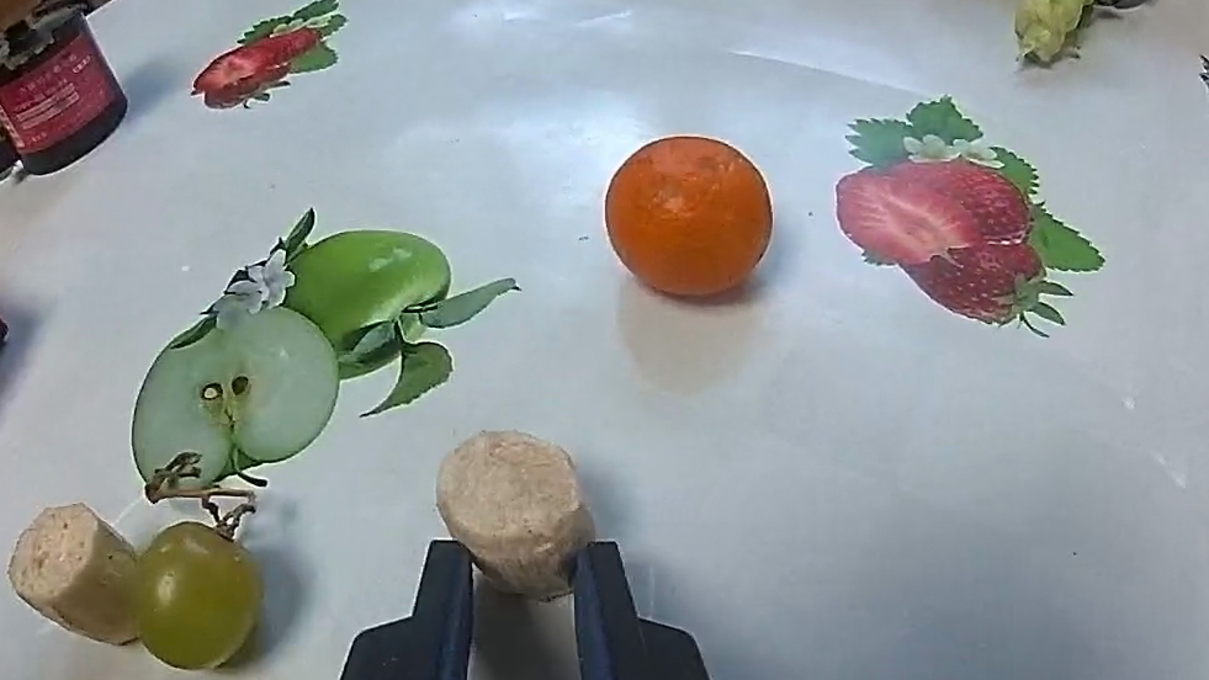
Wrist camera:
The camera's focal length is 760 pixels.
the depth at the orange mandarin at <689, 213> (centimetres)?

Roughly 15.1 centimetres.

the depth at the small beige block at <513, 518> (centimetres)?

Roughly 11.7 centimetres.

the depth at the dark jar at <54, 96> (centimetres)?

Roughly 25.6 centimetres.

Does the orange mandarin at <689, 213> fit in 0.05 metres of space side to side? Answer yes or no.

Yes.

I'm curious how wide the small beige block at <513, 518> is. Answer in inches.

Approximately 0.9 inches.

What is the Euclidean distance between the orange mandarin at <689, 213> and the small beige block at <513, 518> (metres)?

Just about 0.074 metres.

